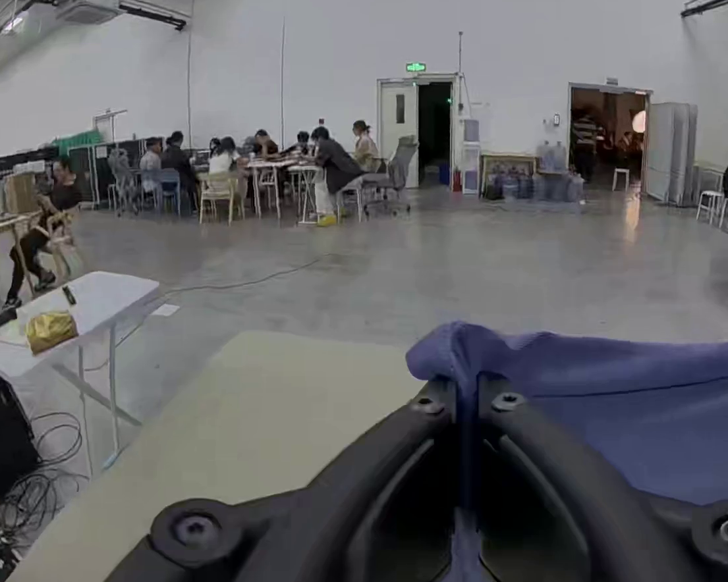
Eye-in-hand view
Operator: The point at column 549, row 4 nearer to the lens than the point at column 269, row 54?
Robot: yes
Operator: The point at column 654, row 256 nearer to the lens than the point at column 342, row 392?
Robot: no
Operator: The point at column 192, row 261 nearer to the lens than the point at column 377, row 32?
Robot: yes
